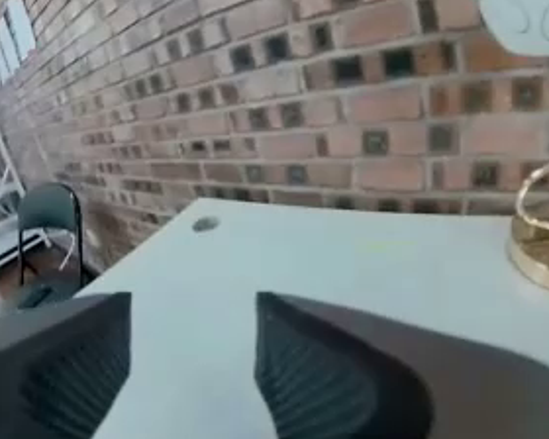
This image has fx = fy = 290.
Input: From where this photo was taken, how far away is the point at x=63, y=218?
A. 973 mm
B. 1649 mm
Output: A
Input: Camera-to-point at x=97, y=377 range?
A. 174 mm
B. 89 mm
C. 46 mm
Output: B
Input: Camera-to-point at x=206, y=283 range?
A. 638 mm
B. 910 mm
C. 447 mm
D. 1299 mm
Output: C
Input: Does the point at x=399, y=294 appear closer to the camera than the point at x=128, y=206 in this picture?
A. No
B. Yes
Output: B
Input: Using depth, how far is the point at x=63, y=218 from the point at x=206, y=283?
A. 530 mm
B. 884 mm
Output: B
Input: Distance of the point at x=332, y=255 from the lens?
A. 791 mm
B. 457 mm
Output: B
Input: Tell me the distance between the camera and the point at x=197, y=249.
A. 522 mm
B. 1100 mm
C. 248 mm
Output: A
